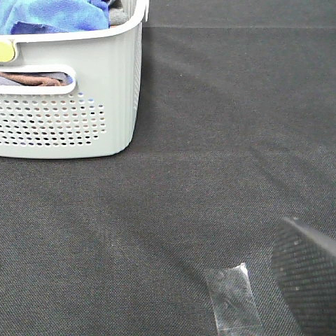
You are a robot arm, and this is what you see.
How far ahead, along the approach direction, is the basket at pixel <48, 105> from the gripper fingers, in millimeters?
Around 275 mm.

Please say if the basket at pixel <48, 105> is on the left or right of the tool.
Left.

